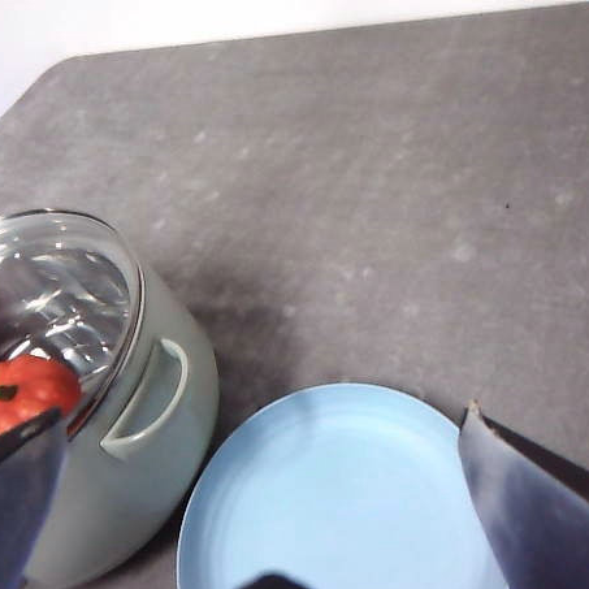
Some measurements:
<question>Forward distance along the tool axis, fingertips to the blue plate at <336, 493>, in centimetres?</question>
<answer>20.2cm.</answer>
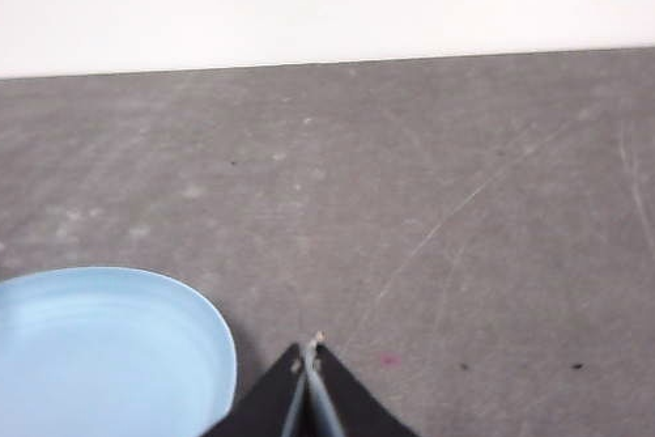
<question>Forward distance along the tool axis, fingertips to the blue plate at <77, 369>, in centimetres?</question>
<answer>15.3cm.</answer>
